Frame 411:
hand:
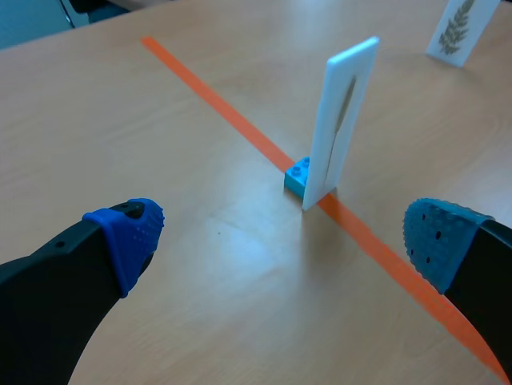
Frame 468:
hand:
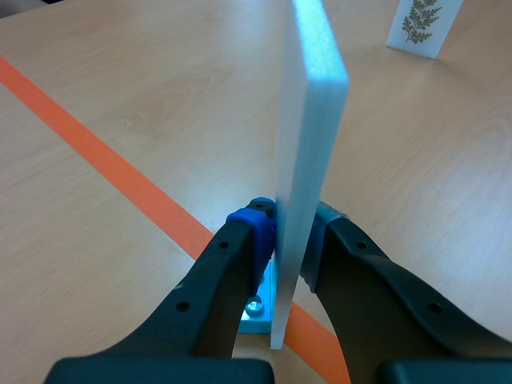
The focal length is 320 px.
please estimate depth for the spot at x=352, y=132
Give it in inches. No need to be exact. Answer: 10 in
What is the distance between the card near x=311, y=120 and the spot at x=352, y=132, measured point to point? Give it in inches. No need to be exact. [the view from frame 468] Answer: 8 in
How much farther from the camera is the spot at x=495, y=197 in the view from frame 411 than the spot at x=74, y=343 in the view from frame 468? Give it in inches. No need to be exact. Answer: 6 in
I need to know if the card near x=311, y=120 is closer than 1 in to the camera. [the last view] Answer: No
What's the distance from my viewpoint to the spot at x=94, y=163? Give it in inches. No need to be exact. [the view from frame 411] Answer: 13 in
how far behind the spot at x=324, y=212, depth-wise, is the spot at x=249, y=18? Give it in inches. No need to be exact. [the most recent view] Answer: 11 in
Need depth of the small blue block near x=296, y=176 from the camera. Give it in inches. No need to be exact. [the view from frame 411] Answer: 12 in
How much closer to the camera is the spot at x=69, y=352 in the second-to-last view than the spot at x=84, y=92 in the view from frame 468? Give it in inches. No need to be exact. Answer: 8 in
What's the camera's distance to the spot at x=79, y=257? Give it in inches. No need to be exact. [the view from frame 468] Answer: 7 in
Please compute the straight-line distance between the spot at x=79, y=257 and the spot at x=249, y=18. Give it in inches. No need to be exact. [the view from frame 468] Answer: 14 in
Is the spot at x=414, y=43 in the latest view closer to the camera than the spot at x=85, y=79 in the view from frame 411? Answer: Yes
